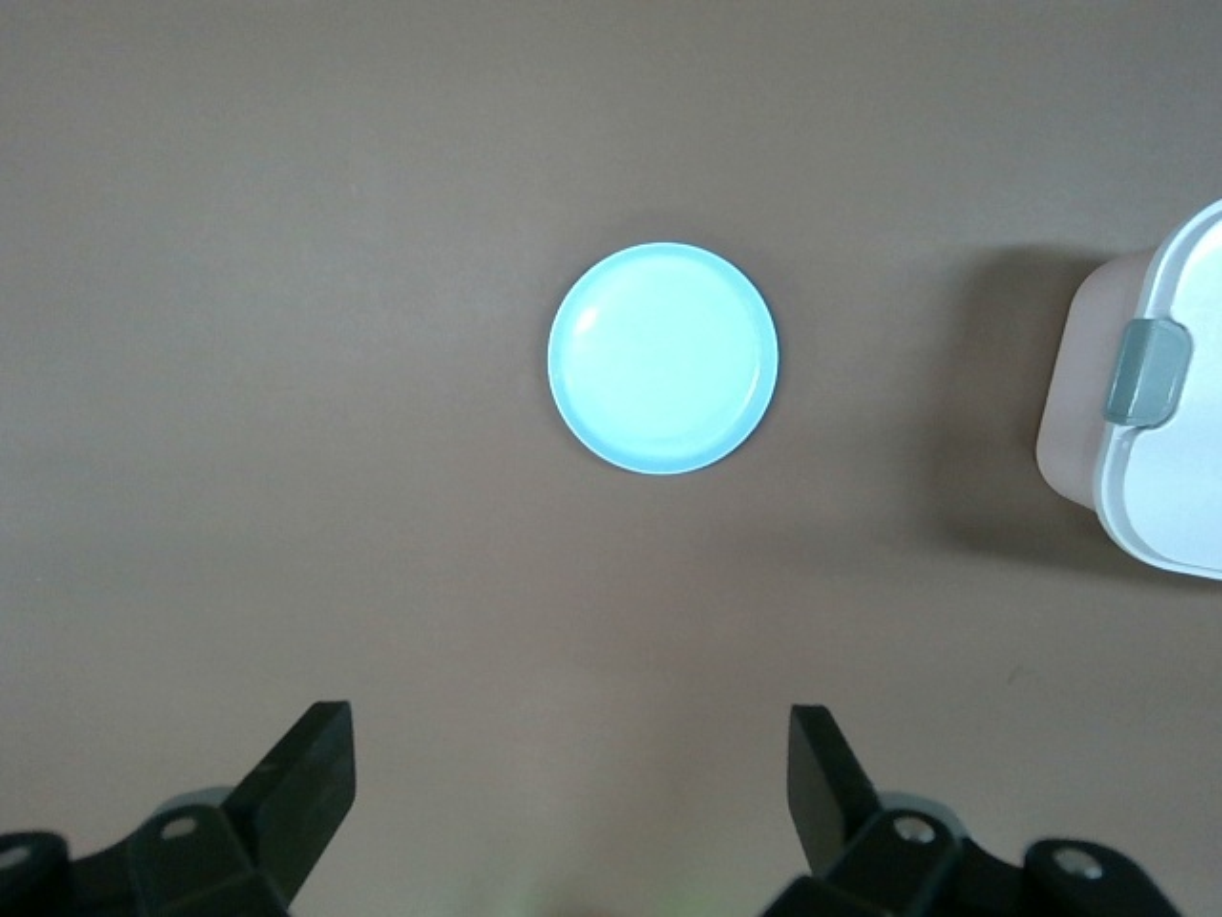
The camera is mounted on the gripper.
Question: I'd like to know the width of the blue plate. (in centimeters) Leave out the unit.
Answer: 18.6

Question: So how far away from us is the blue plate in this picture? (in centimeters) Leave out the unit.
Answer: 60.8

